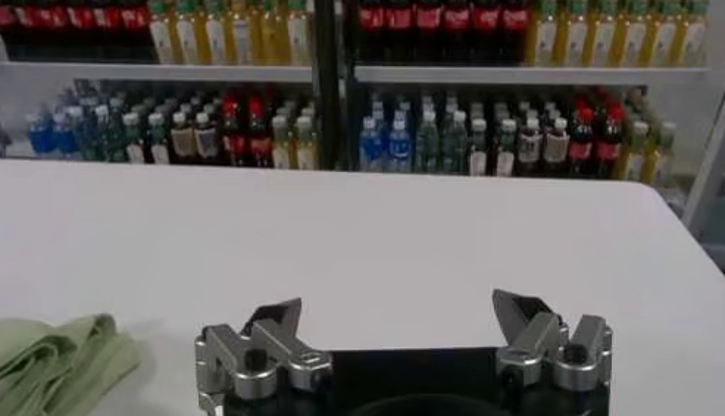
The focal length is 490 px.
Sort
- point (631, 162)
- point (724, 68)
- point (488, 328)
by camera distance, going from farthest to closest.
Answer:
point (631, 162) → point (724, 68) → point (488, 328)

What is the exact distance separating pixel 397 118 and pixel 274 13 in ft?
1.393

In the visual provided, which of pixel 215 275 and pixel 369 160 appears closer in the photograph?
pixel 215 275

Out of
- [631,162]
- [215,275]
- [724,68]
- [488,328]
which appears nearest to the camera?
[488,328]

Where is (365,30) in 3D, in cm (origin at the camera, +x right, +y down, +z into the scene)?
(0.8, -44.8, 122.4)

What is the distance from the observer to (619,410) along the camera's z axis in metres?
0.312

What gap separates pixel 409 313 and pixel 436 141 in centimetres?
98.7

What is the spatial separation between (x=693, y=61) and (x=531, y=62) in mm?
397

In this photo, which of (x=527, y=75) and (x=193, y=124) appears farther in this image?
(x=193, y=124)

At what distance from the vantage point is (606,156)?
127.9 centimetres

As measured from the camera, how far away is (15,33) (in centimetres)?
133.9

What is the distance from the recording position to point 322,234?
0.495 m

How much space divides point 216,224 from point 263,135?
905 mm

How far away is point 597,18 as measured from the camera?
114.7 cm

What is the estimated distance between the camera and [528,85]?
1476mm

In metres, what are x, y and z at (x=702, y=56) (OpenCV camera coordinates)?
(0.845, -0.377, 1.156)

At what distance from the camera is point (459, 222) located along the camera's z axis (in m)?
0.505

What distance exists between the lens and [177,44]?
4.283ft

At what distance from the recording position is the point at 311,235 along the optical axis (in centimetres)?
49.3

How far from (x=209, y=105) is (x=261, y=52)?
26.5cm

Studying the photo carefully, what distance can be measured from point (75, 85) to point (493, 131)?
135.9 centimetres

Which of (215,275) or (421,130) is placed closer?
(215,275)

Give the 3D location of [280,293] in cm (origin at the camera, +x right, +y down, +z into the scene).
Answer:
(-7.0, 7.3, 42.5)
